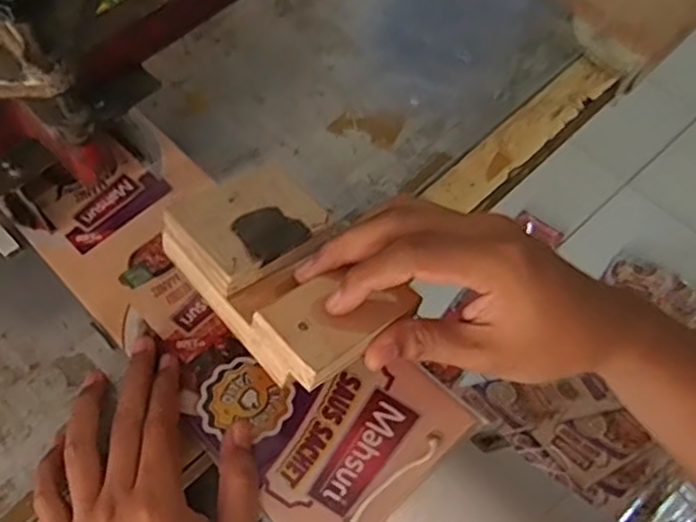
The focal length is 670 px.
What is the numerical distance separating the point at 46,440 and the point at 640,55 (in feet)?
1.660

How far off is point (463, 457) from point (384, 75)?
0.328m

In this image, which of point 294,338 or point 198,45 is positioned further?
point 198,45

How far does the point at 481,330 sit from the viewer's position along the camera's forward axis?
33.9cm

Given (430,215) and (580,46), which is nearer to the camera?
(430,215)

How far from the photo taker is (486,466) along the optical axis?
0.573 m

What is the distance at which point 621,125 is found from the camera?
1863 mm

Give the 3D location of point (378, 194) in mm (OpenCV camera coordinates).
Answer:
(20, -46, 473)

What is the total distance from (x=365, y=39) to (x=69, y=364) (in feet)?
1.092

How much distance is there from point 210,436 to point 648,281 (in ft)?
4.259

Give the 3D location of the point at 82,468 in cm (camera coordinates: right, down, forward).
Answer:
(-14.1, 11.1, 34.3)

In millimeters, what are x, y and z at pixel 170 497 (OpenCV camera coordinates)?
(-91, 121, 333)

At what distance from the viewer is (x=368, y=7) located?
558 millimetres

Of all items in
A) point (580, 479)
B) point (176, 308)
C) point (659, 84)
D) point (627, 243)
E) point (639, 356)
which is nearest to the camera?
point (639, 356)

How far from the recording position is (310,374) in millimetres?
310

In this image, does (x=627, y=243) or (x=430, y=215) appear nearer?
(x=430, y=215)

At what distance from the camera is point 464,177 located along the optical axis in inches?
19.31

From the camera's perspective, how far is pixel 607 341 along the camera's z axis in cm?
34.2

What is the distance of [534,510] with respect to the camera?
0.548 meters

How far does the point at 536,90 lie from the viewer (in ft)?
1.731

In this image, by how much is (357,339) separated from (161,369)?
0.129 metres

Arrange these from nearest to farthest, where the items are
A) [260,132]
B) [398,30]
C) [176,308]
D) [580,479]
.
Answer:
[176,308]
[260,132]
[398,30]
[580,479]

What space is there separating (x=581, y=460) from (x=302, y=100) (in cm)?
94.6
